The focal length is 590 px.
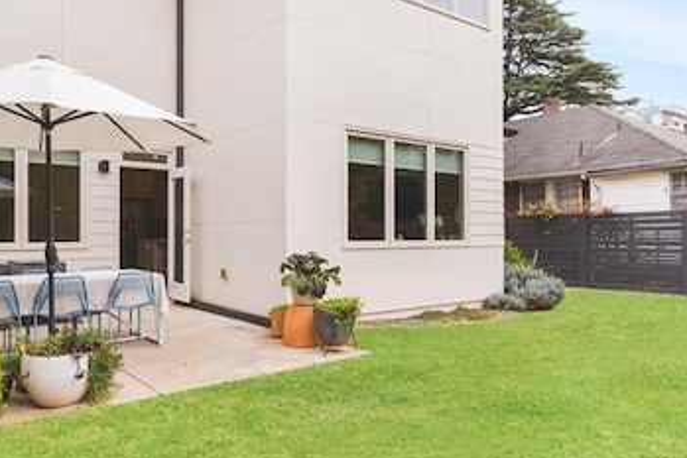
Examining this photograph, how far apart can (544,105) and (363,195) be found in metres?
16.6

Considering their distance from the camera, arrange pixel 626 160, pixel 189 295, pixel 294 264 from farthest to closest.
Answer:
1. pixel 626 160
2. pixel 189 295
3. pixel 294 264

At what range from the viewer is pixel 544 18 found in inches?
980

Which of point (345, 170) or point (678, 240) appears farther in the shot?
point (678, 240)

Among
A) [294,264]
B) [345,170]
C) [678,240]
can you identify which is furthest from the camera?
[678,240]

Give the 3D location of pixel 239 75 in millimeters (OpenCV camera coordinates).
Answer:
(-1491, -2203, 8414)

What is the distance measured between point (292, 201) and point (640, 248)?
8246 mm

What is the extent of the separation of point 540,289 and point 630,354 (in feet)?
11.0

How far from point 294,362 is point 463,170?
5000 millimetres

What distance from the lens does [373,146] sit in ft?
27.5

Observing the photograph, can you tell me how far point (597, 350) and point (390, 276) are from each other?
2.98m

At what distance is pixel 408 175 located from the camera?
28.7 ft

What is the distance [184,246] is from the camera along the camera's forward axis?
961 cm

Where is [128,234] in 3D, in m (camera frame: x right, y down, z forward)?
(-4.73, 0.13, 12.95)

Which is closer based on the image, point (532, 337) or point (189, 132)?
point (189, 132)

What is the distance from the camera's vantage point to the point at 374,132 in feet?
27.3

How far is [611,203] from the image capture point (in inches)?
656

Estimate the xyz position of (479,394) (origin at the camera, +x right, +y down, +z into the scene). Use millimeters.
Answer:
(1094, 1328, 4711)

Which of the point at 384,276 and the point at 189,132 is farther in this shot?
the point at 384,276

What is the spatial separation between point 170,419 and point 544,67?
993 inches

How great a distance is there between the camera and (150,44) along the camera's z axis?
32.0 feet

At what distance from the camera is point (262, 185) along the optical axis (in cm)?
780

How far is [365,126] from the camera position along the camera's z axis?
26.9 ft
